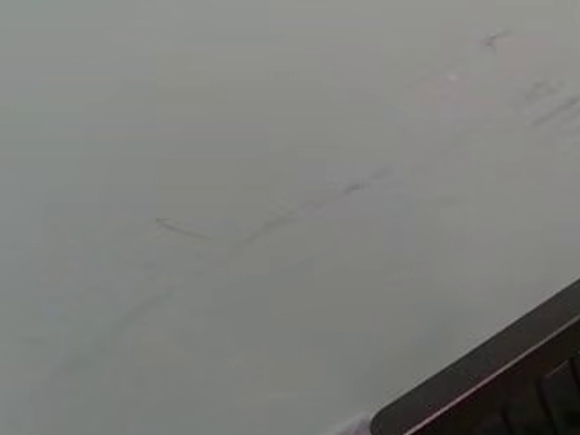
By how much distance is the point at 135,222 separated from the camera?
0.404 meters

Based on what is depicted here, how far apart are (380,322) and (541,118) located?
0.169 metres

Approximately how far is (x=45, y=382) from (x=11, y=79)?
169 mm

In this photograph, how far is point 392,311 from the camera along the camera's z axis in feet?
1.476

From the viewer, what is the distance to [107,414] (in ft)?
1.407

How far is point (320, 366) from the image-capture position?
0.449 meters

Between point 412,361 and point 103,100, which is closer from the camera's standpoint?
point 103,100

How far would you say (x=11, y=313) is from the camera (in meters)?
0.406

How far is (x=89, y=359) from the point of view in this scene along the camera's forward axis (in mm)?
420

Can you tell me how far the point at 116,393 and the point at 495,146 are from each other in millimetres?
273

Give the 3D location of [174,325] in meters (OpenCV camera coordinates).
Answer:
(-0.065, 0.062, 0.423)

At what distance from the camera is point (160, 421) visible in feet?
1.432

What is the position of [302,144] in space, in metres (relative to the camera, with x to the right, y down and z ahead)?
(0.008, -0.042, 0.410)

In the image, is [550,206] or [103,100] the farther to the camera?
[550,206]

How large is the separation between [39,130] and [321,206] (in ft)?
0.516

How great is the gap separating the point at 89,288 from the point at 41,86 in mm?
113

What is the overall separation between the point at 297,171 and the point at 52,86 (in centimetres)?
13.6

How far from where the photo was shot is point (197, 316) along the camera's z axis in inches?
16.73

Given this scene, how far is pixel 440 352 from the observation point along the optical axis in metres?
0.465

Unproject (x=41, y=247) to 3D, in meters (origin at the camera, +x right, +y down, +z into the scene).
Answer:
(-0.131, 0.016, 0.399)
